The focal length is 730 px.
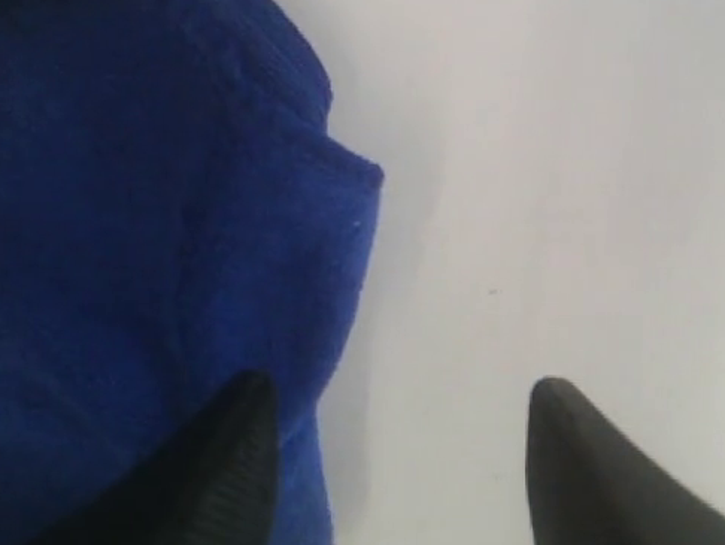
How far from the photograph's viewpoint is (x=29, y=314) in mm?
158

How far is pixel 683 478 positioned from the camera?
0.194 meters

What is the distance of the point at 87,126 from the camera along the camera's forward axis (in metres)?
0.150

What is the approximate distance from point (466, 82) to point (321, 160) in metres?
0.038

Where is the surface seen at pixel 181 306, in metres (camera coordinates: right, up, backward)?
(-0.039, -0.007, -0.162)

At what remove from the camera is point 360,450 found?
0.177m

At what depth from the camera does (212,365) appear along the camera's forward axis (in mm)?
165

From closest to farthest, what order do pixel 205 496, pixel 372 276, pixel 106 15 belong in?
1. pixel 205 496
2. pixel 106 15
3. pixel 372 276

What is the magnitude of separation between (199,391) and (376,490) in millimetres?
49

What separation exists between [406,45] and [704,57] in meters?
0.072

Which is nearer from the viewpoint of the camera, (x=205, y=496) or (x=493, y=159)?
(x=205, y=496)

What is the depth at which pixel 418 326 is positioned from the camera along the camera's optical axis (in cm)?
17.3

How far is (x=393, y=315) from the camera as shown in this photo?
0.171 m

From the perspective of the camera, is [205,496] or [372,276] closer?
[205,496]

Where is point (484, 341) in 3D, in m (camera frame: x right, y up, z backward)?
(0.029, -0.016, -0.176)

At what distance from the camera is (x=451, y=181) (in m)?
0.166

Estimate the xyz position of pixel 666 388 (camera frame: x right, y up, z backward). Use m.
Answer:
(0.078, -0.030, -0.187)

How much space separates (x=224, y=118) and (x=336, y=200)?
0.093 ft

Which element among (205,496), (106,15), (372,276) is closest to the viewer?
(205,496)

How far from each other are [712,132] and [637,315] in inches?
1.90

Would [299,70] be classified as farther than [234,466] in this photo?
Yes

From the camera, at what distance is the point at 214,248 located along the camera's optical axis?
0.159 meters
